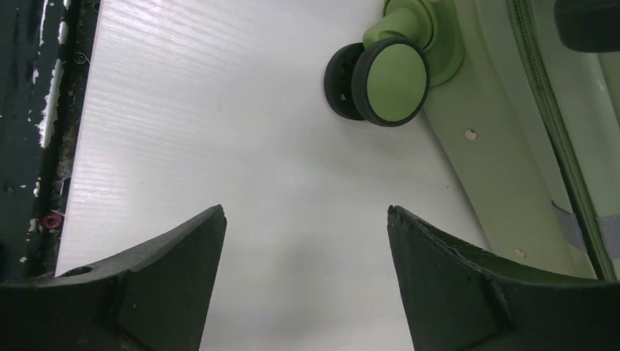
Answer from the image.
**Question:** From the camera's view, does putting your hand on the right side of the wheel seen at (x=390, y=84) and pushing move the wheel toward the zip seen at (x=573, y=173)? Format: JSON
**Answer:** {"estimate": "no"}

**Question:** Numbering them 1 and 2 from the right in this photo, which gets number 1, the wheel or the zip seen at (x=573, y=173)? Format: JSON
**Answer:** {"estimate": "the zip"}

